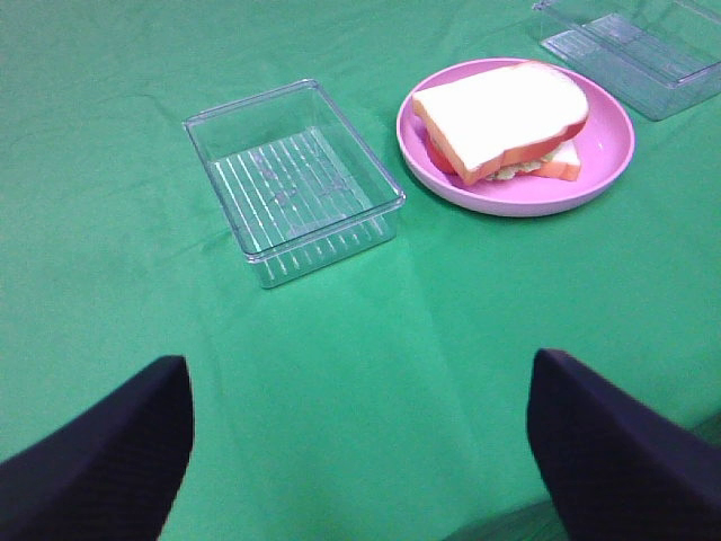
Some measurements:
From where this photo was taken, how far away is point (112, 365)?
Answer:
Depth: 40.5cm.
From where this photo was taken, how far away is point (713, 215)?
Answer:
Depth: 47.1cm.
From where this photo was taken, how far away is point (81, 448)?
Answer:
Depth: 8.1cm.
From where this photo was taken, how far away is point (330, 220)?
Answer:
Depth: 48.5cm.
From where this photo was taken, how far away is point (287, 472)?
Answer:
Depth: 35.1cm.
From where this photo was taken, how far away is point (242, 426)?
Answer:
Depth: 37.2cm.
